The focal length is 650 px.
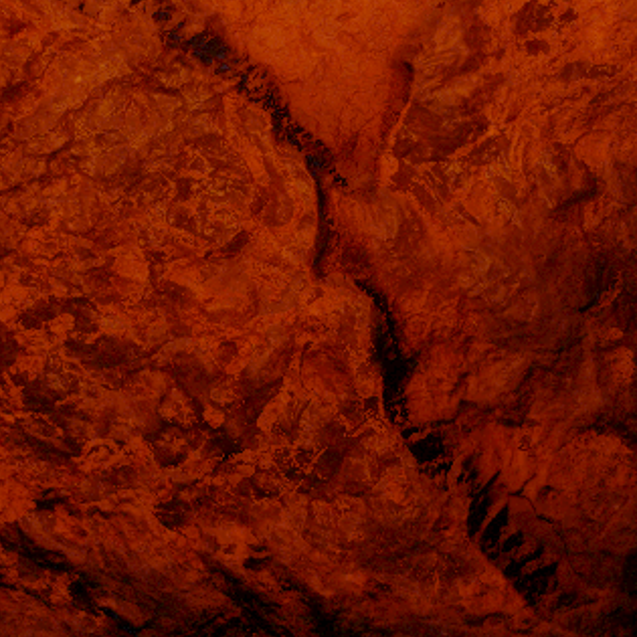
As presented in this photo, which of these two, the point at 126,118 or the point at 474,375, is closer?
the point at 474,375

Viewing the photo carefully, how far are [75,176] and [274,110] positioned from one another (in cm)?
43

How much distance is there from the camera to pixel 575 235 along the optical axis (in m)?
1.24

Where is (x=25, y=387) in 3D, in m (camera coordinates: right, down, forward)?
(-0.59, 0.13, 1.26)

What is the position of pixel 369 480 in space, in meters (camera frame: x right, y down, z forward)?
(0.08, 0.27, 1.16)

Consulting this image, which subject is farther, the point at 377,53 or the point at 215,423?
the point at 377,53

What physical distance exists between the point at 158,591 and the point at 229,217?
2.42 feet

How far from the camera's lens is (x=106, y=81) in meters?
1.28

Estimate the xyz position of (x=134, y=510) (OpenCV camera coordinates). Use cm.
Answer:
(-36, 36, 126)

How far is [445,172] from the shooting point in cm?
123

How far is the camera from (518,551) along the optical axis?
3.96 feet

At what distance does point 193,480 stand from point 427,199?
26.8 inches

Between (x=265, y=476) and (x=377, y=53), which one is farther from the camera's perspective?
(x=377, y=53)

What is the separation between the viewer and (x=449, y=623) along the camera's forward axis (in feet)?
3.96

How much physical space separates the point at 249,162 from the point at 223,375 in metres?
0.43

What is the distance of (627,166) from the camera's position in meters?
1.27

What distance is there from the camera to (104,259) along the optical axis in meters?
1.24

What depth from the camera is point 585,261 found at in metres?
1.25

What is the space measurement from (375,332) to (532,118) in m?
0.52

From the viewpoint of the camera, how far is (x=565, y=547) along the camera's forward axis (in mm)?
1227

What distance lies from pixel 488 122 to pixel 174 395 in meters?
0.79
